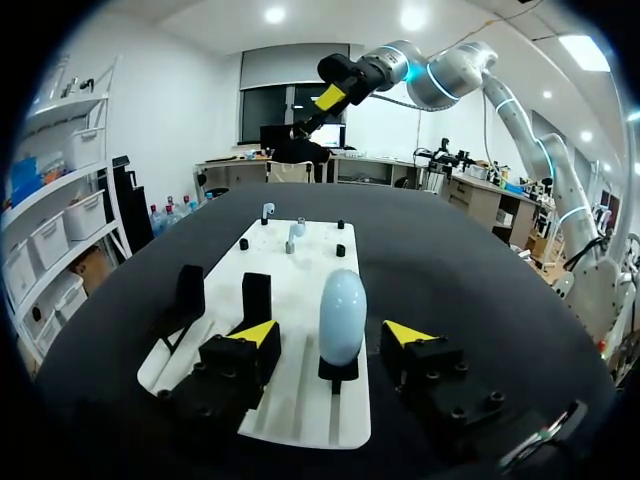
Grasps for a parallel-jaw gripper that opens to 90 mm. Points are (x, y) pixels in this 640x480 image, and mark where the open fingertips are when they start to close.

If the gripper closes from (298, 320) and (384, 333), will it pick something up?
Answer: Yes

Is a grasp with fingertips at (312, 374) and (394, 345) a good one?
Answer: No

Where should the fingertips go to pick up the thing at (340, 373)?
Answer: [[298, 334], [380, 336]]

